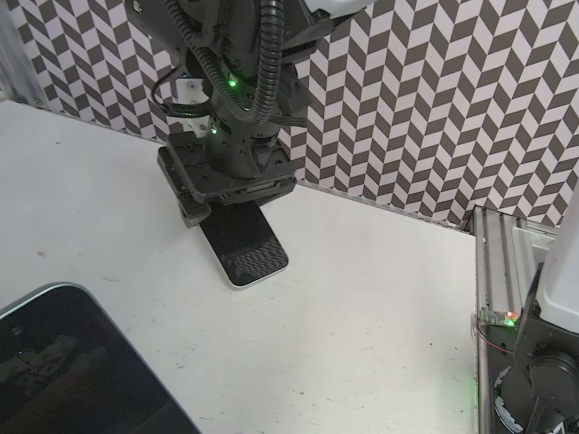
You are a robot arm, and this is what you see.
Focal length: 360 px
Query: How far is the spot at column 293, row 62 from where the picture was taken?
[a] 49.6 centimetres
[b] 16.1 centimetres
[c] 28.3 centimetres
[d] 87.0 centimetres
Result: [c]
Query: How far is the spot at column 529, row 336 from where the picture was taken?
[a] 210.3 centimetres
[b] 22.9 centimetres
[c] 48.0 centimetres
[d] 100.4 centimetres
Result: [b]
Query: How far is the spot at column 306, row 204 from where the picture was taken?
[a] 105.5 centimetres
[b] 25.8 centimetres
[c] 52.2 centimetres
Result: [c]
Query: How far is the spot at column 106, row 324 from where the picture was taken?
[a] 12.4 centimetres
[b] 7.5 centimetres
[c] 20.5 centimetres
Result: [c]
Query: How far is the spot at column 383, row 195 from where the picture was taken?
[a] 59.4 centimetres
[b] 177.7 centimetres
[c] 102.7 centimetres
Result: [a]
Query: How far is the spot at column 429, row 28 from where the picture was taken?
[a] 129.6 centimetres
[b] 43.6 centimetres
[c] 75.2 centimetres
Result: [b]
